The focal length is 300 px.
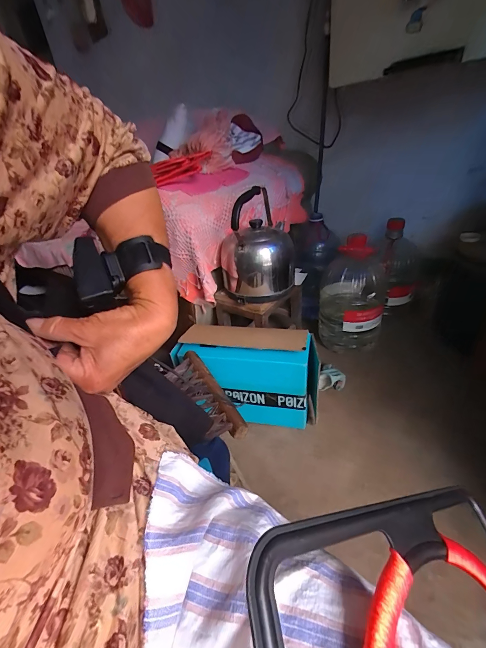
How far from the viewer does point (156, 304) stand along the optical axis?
0.951ft

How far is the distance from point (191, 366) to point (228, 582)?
52.6 centimetres

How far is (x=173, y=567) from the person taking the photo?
0.701ft

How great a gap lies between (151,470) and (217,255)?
81.2 cm

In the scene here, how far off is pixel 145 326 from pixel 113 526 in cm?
15.8

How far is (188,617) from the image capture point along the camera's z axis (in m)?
0.203

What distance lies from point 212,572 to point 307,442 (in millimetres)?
702

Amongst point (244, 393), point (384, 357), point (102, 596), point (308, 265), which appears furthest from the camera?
point (308, 265)

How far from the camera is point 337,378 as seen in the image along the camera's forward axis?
1010 millimetres

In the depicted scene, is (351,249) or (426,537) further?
(351,249)

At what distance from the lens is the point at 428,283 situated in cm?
116.6

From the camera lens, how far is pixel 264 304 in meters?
0.938

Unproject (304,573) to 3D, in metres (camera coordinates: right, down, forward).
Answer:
(0.043, 0.176, 0.214)

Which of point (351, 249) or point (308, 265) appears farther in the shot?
point (308, 265)

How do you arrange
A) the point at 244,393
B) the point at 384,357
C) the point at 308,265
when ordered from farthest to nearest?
the point at 308,265, the point at 384,357, the point at 244,393

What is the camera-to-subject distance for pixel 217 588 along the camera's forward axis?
0.705 ft

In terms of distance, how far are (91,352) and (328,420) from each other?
811 millimetres

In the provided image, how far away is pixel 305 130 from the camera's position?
1.311 m

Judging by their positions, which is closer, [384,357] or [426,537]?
[426,537]

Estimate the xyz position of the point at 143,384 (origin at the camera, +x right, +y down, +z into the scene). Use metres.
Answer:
(-0.140, 0.085, 0.426)

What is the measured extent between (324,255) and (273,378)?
2.275 ft

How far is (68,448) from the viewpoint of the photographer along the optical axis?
16.6 centimetres

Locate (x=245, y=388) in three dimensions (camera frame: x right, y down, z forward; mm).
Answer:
(6, 181, 849)
